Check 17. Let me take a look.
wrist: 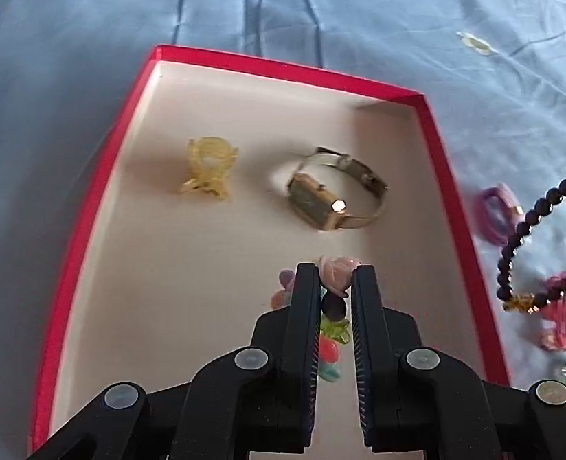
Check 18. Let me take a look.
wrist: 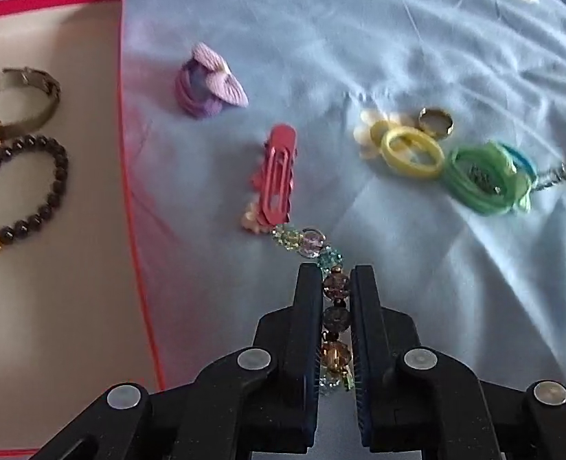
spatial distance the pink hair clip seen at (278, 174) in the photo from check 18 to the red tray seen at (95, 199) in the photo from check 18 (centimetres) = 9.2
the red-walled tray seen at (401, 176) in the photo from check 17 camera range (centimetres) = 28.8
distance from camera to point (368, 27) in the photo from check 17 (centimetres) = 39.1
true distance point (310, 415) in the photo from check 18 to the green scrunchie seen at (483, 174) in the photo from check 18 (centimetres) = 18.7
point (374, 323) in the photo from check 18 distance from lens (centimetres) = 9.4
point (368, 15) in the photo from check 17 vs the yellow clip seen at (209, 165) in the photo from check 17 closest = yellow clip seen at (209, 165) in the photo from check 17
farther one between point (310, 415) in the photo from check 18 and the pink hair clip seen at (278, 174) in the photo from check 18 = pink hair clip seen at (278, 174) in the photo from check 18
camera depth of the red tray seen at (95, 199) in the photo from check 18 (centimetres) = 19.5
